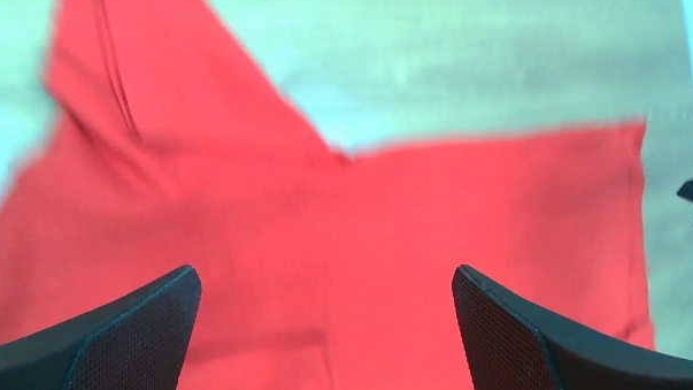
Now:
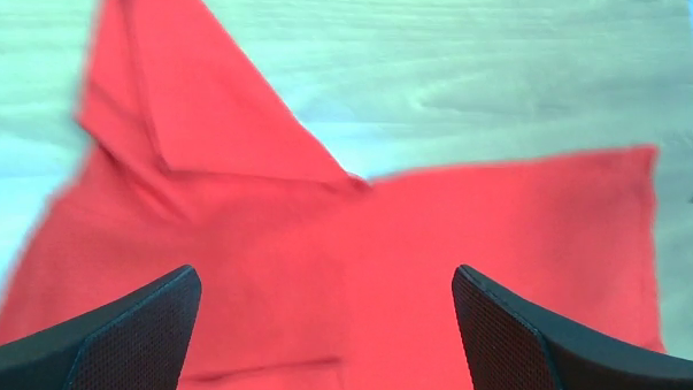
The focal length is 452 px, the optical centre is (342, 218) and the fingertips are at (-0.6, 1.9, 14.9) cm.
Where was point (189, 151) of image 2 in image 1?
[164, 122]
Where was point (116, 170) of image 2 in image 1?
[86, 139]
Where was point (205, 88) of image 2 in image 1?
[180, 55]
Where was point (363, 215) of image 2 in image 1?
[348, 190]
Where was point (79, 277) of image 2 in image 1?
[50, 253]
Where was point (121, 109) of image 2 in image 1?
[91, 77]
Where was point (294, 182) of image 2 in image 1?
[275, 155]
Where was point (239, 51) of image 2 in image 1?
[216, 17]
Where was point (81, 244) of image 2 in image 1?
[49, 216]
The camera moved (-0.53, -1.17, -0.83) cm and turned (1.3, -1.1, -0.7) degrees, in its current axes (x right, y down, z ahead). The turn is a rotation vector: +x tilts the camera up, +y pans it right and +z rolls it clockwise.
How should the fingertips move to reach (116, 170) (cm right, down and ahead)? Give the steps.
In image 1: (86, 139)
Lens distortion: small
Corrected for the turn = (86, 139) rotated by (-1.3, 1.1, 0.7) degrees = (99, 147)
Disparity in y = 147 - 170 = -23 px
Pixels from centre = 147 - 218 = -71 px
Depth = (focal length × move down - pixels from centre × move ahead) / disparity = (452 × (-1.17) - (-71) × (-0.83)) / (-23) = (-528.84 - 58.93) / (-23) = -587.77 / (-23) = 25.6 cm
Right of the camera = (x - centre x) × depth / focal length = (116 - 342) × 25.6 / 452 = -12.8 cm
Down from the camera = (y - centre y) × depth / focal length = (170 - 218) × 25.6 / 452 = -2.7 cm
Offset = (right, down, depth) - fingertips = (-12.8, -2.7, 25.6) - (-0.6, 1.9, 14.9) = (-12.2, -4.6, 10.7) cm
Is that point where the fingertips would close? no
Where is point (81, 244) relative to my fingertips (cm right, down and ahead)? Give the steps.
In image 1: (49, 216)
Lens distortion: small
Corrected for the turn = (49, 216) rotated by (-1.3, 1.1, 0.7) degrees = (61, 223)
Disparity in y = 223 - 244 = -21 px
Pixels from centre = 223 - 218 = 5 px
Depth = (focal length × move down - pixels from centre × move ahead) / disparity = (452 × (-1.17) - 5 × (-0.83)) / (-21) = (-528.84 - (-4.15)) / (-21) = -524.69 / (-21) = 25.0 cm
Right of the camera ≈ -14.6 cm
Down from the camera ≈ 1.5 cm
Offset = (right, down, depth) - fingertips = (-14.6, 1.5, 25.0) - (-0.6, 1.9, 14.9) = (-14.0, -0.4, 10.1) cm
Is that point where the fingertips would close? no
